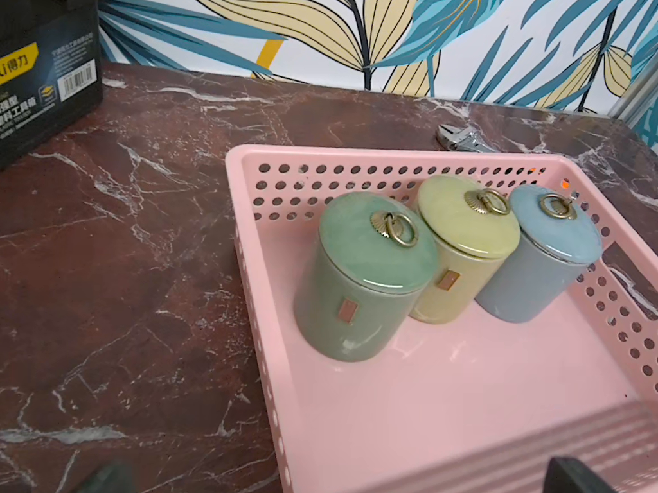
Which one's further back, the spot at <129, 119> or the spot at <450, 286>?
the spot at <129, 119>
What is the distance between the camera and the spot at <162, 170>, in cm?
approximately 38 cm
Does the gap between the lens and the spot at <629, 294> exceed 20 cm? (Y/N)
Y
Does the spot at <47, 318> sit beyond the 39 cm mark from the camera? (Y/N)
N
